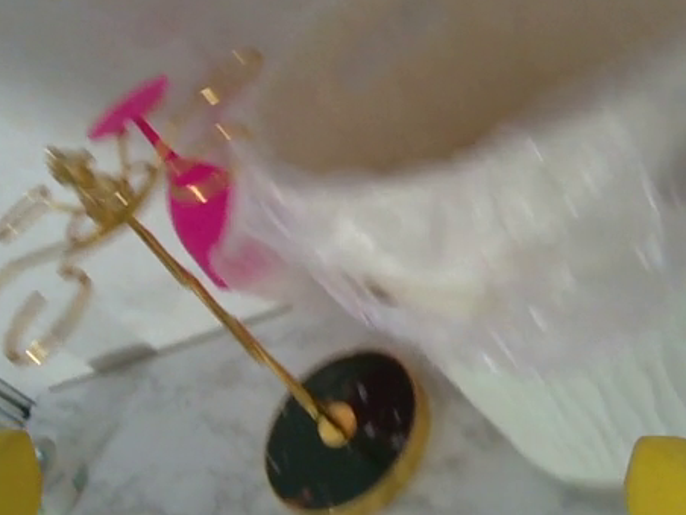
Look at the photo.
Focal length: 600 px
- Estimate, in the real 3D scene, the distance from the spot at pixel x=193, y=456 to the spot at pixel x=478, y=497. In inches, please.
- Around 12.3 in, point to point.
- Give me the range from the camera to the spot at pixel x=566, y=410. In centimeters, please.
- Its depth is about 28.4 cm.
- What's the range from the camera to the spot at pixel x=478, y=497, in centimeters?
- It's roughly 42.8 cm from the lens.
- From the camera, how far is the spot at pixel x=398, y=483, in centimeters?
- Its depth is about 46.0 cm.
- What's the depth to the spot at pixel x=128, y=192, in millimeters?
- It's about 357 mm away.
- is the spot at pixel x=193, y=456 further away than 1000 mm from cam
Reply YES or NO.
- NO
